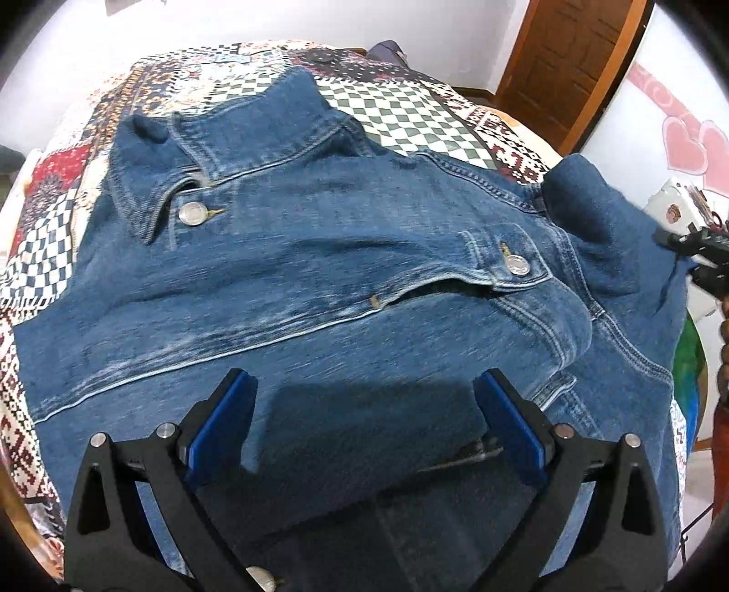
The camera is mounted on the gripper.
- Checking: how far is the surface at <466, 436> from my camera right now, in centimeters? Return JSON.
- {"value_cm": 10.6}
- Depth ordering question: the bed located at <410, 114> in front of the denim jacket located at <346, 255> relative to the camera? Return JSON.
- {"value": false}
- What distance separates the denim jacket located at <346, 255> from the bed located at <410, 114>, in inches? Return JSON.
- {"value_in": 8.5}
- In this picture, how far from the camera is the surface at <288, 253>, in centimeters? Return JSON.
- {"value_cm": 14.7}
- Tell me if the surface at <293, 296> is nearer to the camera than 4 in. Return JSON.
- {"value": false}
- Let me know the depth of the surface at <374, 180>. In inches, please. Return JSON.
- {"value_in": 7.1}
